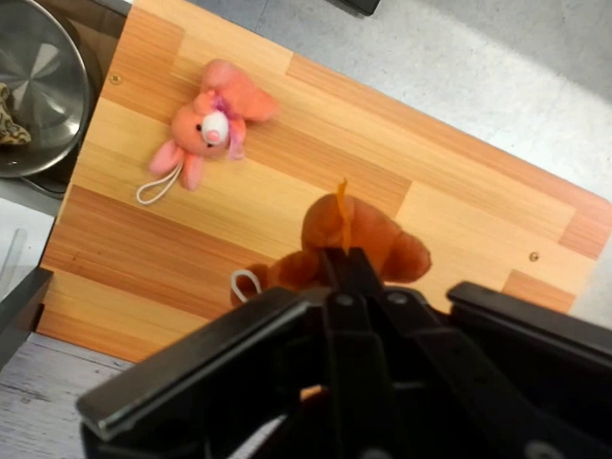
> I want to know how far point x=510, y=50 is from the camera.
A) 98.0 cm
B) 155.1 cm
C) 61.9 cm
A) 98.0 cm
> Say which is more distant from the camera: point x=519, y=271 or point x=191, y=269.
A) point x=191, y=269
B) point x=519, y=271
B) point x=519, y=271
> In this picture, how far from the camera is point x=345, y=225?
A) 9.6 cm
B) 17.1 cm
B) 17.1 cm
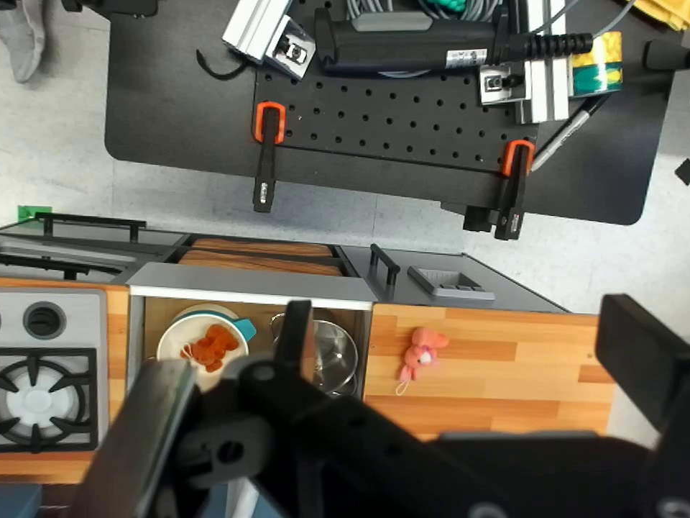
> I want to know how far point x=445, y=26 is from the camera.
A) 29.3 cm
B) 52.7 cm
B) 52.7 cm
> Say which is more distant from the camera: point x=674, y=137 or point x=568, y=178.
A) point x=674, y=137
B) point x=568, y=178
A) point x=674, y=137
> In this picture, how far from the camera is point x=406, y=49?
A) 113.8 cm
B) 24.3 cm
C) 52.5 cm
C) 52.5 cm
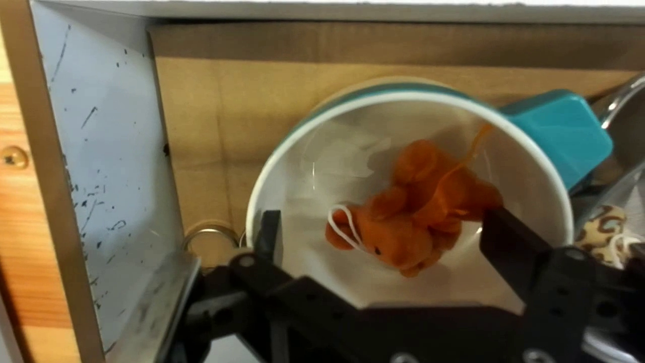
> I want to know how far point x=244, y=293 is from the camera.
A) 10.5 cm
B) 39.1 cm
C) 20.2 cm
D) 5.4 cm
A) 10.5 cm
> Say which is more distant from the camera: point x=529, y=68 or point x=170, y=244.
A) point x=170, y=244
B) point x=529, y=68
A) point x=170, y=244
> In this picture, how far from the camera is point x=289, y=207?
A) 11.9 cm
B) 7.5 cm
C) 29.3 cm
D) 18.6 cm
D) 18.6 cm
